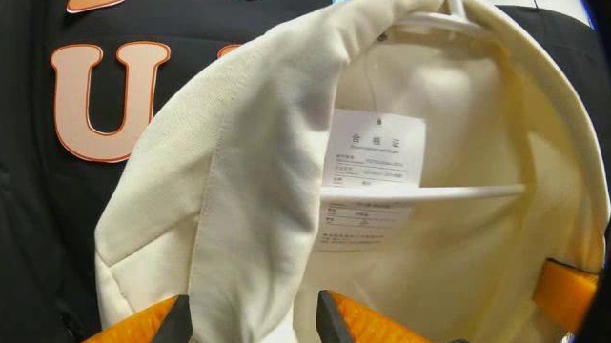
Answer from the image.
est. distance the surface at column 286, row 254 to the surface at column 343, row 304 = 5cm
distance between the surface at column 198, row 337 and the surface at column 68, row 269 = 83cm
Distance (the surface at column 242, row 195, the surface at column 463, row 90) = 13cm
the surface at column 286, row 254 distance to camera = 11cm
